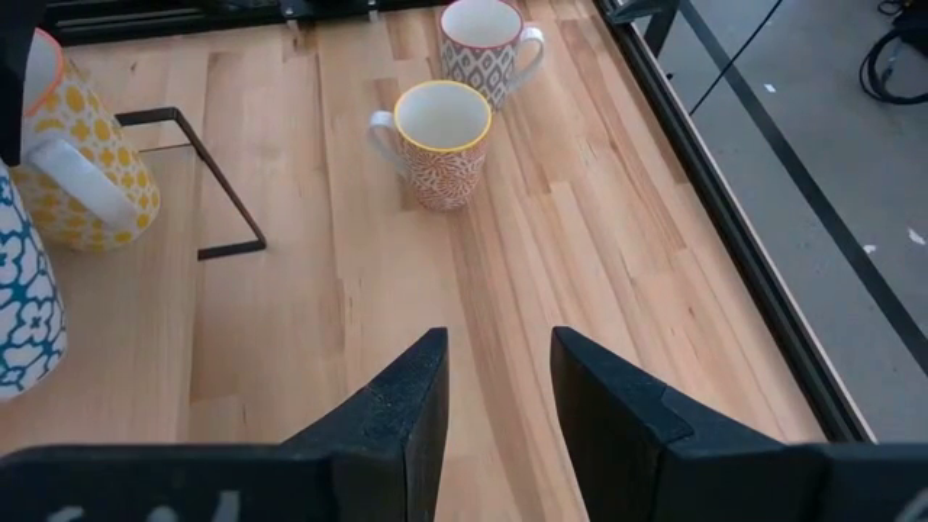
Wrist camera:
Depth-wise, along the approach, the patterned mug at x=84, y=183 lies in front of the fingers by 12 centimetres.
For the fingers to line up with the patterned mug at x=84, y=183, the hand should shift 18 centimetres to the left.
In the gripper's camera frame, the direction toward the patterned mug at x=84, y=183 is up.
